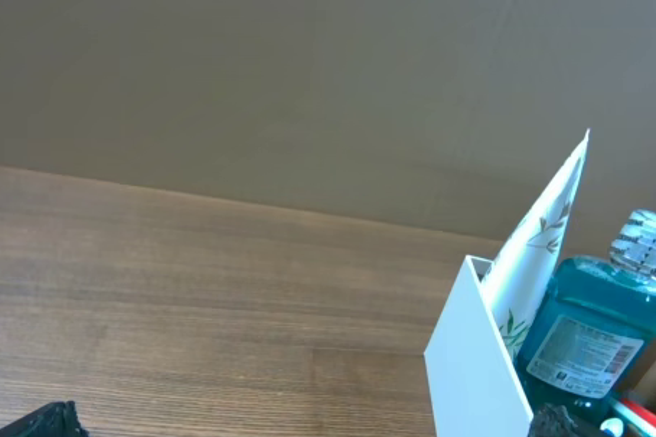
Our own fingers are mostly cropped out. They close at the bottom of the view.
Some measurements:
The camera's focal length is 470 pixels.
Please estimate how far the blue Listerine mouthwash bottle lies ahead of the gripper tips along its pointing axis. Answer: Roughly 192 mm ahead of the tips.
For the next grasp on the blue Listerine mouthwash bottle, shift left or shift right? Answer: From what I can see, right.
